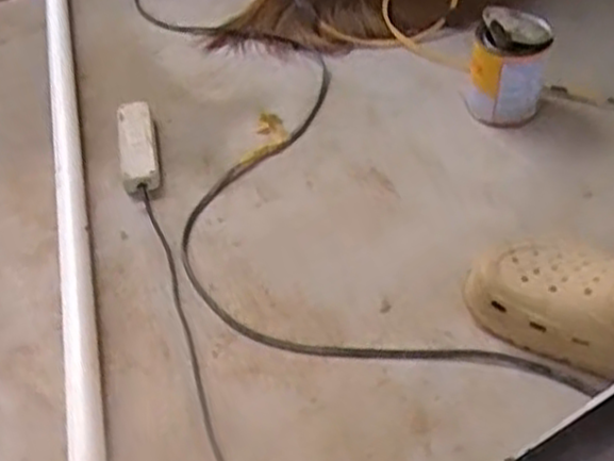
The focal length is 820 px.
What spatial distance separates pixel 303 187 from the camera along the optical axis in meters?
0.946

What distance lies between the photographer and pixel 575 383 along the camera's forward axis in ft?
2.440

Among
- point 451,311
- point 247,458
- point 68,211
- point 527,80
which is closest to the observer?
point 247,458

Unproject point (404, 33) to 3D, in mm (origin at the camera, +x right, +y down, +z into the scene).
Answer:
(136, -277, 1189)

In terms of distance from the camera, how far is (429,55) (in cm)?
112.4

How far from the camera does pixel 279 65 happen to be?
1121 millimetres

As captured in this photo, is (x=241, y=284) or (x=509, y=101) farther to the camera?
(x=509, y=101)

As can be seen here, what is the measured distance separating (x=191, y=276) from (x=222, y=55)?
41.5cm

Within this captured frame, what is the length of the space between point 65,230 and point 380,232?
1.128 feet

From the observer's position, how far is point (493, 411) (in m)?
0.725

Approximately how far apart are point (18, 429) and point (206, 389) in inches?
6.82

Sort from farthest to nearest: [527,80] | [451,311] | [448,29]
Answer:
[448,29] → [527,80] → [451,311]

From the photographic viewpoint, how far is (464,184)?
0.933 meters

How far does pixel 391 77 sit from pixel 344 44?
0.104 m

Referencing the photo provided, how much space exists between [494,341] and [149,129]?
18.73 inches

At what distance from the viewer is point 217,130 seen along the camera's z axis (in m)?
1.015

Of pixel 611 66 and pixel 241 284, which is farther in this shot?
pixel 611 66

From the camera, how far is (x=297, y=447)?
71.2 centimetres

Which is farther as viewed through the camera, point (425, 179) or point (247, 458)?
point (425, 179)

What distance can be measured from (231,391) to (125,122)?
16.27 inches

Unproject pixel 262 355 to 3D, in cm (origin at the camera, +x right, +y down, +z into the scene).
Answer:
(-4.3, 11.8, 77.8)

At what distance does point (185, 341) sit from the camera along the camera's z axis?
77.8 centimetres

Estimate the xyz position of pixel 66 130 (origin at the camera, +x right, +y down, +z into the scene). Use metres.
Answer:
(-0.296, -0.124, 0.993)
